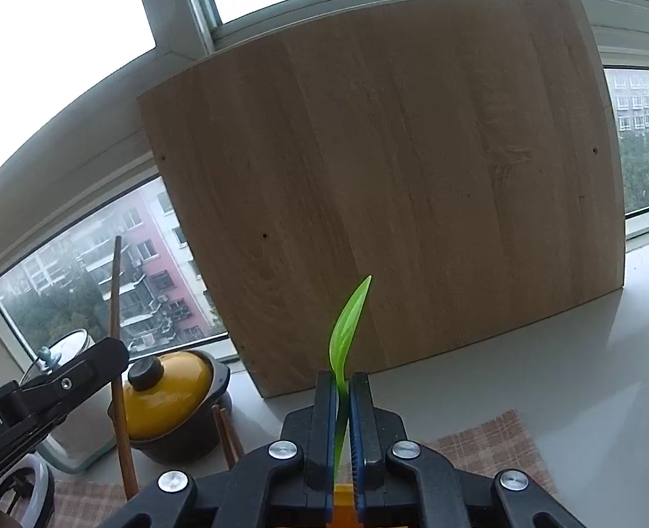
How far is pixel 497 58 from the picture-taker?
0.984 feet

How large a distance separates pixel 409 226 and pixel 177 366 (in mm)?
323

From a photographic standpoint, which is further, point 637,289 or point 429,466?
point 637,289

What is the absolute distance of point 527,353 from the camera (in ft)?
1.192

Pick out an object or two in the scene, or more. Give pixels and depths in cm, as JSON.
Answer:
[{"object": "green spoon", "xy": [349, 324], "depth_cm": 11.8}]

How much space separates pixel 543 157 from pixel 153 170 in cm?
47.9

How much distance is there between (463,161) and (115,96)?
0.416m

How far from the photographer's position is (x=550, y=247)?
1.203 ft

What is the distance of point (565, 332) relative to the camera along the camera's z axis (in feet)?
1.192

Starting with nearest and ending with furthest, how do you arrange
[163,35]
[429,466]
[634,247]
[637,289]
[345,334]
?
[429,466] → [345,334] → [163,35] → [637,289] → [634,247]

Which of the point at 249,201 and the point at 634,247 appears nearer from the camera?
the point at 249,201

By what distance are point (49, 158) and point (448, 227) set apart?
536mm

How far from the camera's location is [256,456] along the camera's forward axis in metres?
0.073

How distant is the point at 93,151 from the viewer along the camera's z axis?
1.206ft

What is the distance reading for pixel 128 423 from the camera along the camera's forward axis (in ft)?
1.136

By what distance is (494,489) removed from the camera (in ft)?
0.195

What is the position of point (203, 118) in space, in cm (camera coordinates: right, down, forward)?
(-12.7, -15.3, 33.2)

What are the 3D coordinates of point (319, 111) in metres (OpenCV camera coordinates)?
(-0.006, -0.153, 0.329)
